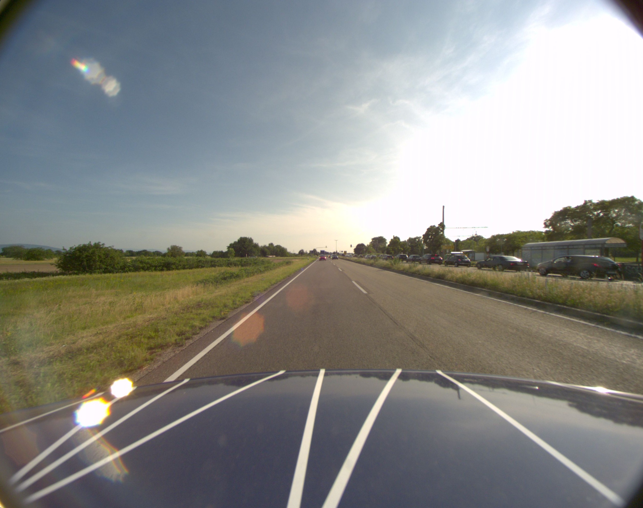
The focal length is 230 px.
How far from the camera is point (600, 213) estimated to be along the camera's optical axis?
3099 cm

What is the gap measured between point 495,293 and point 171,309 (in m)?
11.5

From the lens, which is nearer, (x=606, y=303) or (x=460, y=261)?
(x=606, y=303)

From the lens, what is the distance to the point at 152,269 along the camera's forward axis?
30.4 m

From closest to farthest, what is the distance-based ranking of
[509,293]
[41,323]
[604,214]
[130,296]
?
1. [509,293]
2. [41,323]
3. [130,296]
4. [604,214]

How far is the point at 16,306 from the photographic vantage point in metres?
10.7

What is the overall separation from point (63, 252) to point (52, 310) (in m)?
24.3

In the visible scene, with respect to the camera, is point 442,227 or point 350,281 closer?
point 350,281

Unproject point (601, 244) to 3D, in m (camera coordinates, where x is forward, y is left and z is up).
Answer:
(18.11, -22.34, 0.93)

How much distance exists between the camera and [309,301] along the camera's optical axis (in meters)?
8.07

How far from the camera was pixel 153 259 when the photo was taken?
3350 cm

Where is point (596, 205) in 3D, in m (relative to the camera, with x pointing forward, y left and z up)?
(31.64, -38.42, 7.17)

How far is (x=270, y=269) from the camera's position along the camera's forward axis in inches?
1073

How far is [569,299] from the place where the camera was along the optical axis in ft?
18.1

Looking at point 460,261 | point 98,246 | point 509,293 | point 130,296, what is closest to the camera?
point 509,293

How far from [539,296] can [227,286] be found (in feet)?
51.4

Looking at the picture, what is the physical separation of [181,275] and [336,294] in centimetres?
2072

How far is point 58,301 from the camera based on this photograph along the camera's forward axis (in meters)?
11.6

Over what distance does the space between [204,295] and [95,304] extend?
486 centimetres

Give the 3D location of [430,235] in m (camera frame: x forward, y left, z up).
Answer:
(41.32, -19.65, 3.90)

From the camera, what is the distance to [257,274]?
23.2 m

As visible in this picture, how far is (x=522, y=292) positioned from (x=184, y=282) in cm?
2106

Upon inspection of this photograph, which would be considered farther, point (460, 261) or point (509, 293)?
point (460, 261)
